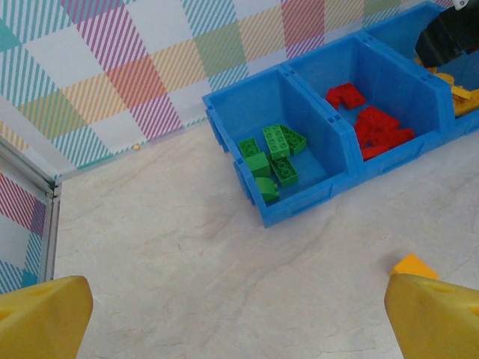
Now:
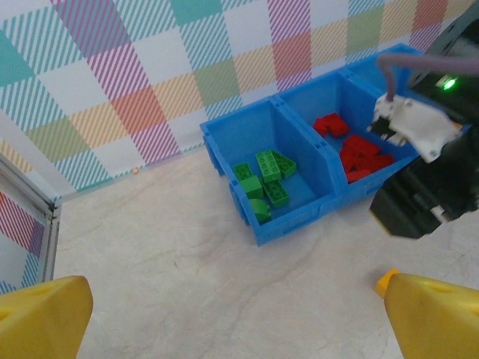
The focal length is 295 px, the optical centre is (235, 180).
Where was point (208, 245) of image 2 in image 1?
[212, 226]
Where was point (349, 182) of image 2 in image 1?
[364, 160]
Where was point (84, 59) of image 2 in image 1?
[74, 25]
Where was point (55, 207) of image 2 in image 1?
[56, 185]
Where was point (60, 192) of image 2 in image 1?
[60, 170]
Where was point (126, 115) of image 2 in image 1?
[124, 87]
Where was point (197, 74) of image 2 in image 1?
[198, 41]
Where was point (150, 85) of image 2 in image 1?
[147, 54]
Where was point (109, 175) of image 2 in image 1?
[109, 152]
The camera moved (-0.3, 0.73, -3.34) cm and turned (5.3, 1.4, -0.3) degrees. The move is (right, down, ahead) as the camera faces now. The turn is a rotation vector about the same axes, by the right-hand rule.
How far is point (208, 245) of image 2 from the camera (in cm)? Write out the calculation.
Match in image 1: (212, 226)
Lens distortion: small
Without the rotation = (212, 226) rotated by (-5.3, -1.4, 0.3) degrees = (204, 254)
Parallax in y = 254 - 245 = 9 px, too small to triangulate
Estimated depth: about 50.8 cm
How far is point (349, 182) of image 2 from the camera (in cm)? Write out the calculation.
Match in image 1: (364, 160)
Lens distortion: small
Without the rotation = (364, 160) rotated by (-5.3, -1.4, 0.3) degrees = (355, 188)
Parallax in x = 355 - 349 = 6 px, too small to triangulate
Estimated depth: about 49.5 cm
